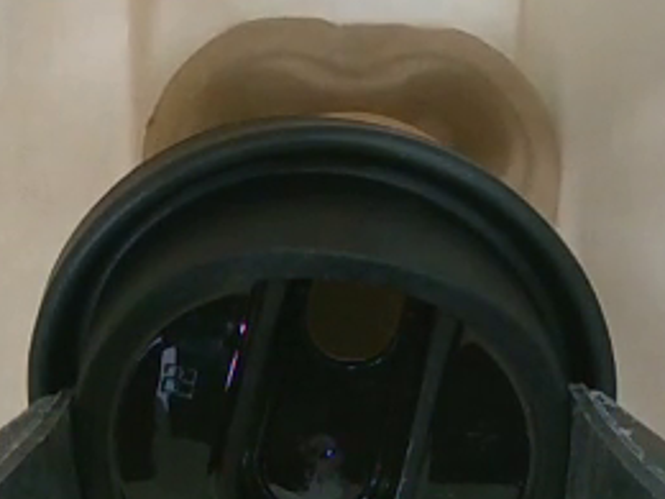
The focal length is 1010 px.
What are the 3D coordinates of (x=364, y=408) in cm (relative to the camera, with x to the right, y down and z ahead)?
(0.5, 2.3, 14.2)

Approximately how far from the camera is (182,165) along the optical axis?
13.9 centimetres

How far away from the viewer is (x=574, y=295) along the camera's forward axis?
0.14m

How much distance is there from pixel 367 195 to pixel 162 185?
28mm

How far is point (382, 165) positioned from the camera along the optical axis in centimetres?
14.0

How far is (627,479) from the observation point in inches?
4.55

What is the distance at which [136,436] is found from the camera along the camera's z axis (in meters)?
0.14

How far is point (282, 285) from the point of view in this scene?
0.13 m

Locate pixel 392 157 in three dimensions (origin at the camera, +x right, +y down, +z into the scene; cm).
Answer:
(0.8, -1.3, 13.9)

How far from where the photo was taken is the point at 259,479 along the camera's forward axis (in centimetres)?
14.5

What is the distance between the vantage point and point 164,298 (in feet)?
0.43

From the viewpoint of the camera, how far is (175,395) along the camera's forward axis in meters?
0.14

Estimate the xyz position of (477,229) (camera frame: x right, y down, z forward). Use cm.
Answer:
(2.0, -0.3, 14.0)
